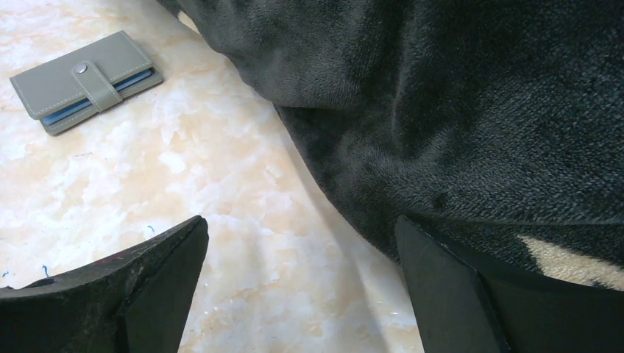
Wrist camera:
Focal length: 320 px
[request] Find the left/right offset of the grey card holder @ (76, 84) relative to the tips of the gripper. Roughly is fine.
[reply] Looks like 196 mm left.
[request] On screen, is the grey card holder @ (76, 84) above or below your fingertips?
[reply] The grey card holder @ (76, 84) appears above the fingertips in the photo.
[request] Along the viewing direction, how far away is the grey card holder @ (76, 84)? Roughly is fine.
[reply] Its depth is about 268 mm.
